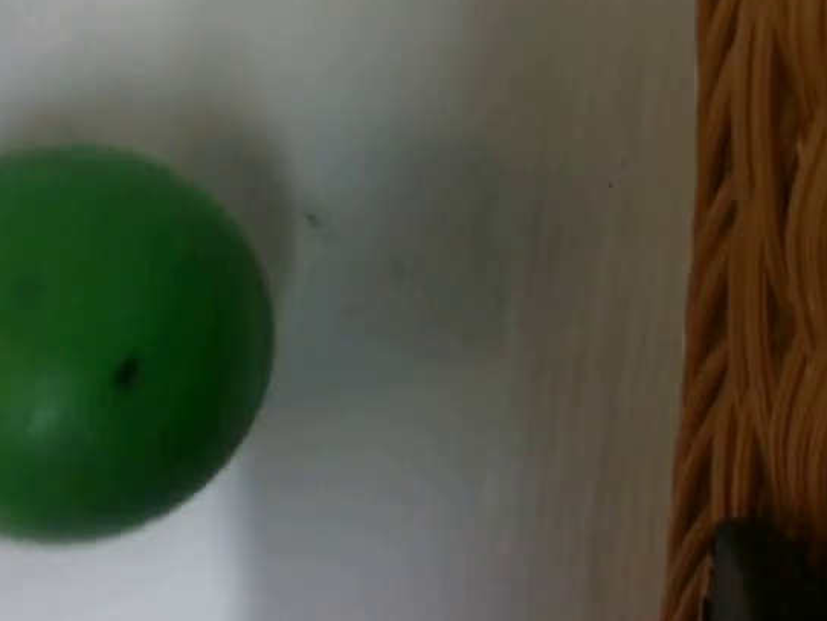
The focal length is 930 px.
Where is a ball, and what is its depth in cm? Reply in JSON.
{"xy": [95, 344], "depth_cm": 9.2}
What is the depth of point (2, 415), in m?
0.090
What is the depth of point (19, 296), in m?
0.090
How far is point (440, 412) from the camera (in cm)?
15.9
